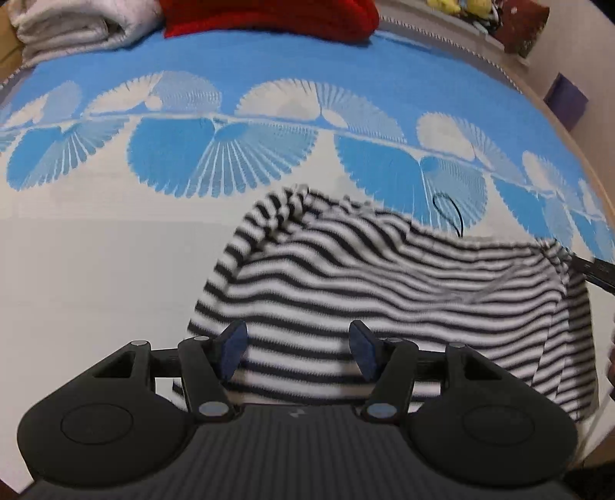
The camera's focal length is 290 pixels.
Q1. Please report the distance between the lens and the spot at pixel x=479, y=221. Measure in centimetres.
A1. 34.7

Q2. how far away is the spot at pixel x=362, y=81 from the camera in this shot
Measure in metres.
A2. 0.496

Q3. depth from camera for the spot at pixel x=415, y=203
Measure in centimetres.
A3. 34.1

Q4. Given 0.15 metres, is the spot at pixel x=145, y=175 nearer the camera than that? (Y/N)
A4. N

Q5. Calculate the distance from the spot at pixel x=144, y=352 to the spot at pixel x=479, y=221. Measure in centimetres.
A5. 41.2

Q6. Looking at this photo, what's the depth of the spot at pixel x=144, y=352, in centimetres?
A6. 8.3

